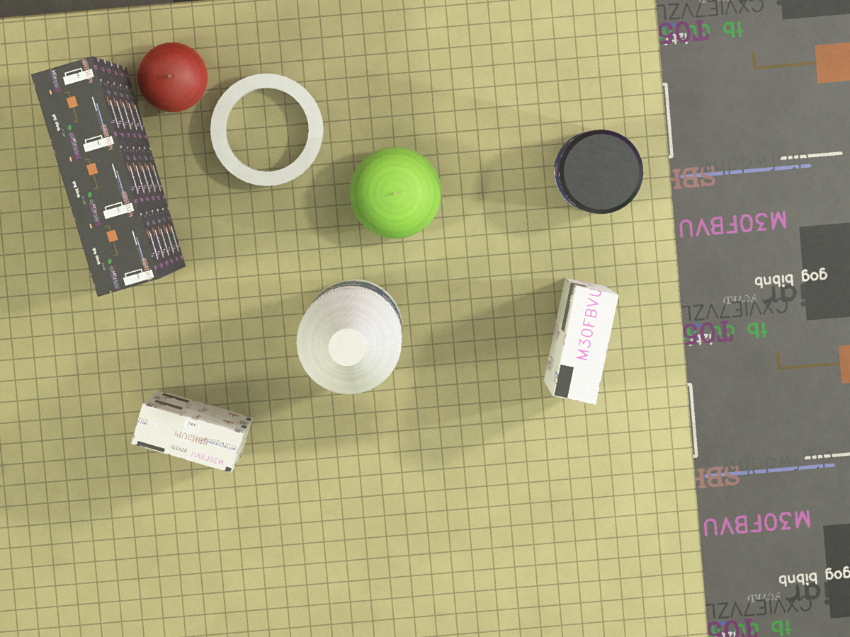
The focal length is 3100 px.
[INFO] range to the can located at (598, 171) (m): 2.71
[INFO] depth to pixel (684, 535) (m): 2.84
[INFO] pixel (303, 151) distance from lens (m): 2.80
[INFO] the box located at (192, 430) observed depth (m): 2.67
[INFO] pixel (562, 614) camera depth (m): 2.84
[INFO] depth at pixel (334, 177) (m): 2.82
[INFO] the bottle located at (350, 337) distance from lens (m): 2.52
